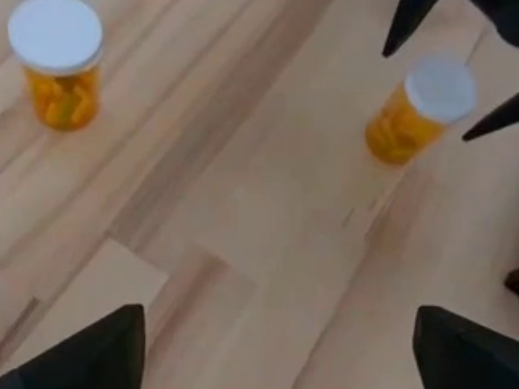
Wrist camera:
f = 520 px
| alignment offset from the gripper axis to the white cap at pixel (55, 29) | 0.104 meters to the left, 0.069 meters up |
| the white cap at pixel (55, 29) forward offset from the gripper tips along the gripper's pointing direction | 0.183 meters |
